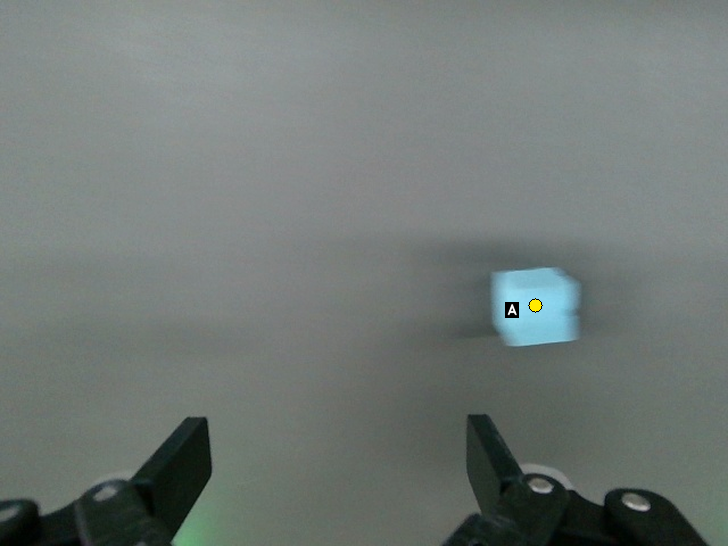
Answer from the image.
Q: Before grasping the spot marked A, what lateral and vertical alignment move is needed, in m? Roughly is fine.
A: 0.18 m right / 0.01 m up
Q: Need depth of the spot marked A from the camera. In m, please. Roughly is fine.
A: 0.44 m
